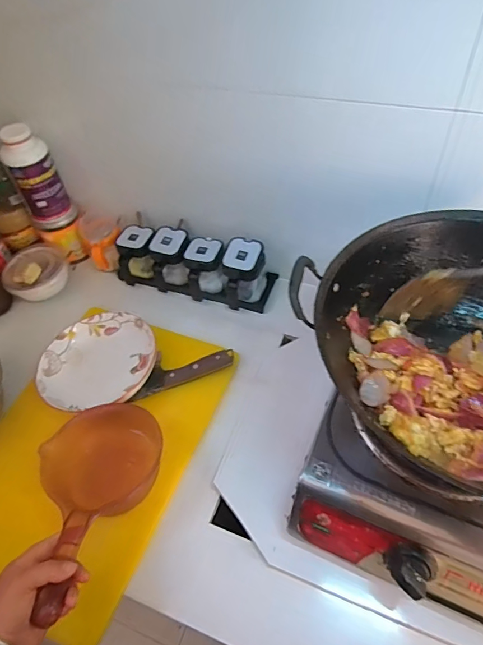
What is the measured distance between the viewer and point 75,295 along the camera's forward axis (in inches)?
34.94

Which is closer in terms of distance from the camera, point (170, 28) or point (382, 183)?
point (170, 28)

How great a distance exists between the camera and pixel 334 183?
2.940 feet

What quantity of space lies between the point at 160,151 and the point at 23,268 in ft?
1.18

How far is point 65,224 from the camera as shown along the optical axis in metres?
0.90

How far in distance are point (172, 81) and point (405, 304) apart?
0.60 meters

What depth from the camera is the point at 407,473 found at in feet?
1.68

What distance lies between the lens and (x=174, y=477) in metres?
0.64

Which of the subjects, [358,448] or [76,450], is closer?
[358,448]

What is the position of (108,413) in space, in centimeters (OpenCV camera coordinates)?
(-20.4, 13.9, 65.8)

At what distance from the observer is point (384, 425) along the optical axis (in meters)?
0.47

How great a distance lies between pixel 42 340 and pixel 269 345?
17.31 inches

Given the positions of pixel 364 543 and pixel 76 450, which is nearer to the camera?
pixel 364 543

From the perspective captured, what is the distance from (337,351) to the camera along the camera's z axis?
49.1cm

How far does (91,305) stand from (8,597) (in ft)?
1.85

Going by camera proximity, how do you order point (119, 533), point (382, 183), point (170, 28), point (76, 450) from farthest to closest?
point (382, 183) > point (170, 28) > point (76, 450) > point (119, 533)

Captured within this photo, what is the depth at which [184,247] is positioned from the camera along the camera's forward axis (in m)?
0.84

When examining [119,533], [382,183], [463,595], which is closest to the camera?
[463,595]

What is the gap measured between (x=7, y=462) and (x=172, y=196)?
1.831ft

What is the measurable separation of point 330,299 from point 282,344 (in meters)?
0.28

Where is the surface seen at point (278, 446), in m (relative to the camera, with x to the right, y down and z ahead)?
(0.058, 0.194, 0.674)

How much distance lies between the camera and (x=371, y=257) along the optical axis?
1.821ft

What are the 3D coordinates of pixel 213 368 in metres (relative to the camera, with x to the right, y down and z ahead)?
(-0.049, 0.080, 0.739)
